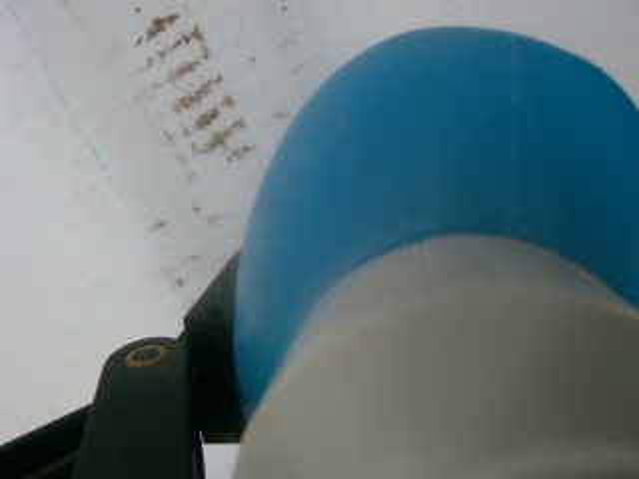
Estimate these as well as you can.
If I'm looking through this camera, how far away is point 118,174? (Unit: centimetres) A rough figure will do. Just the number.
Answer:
23
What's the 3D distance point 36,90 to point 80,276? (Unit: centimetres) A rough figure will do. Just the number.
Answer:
10
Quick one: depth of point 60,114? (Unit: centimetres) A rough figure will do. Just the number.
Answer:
22
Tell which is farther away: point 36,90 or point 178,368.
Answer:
point 36,90
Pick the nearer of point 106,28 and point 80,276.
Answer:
point 106,28
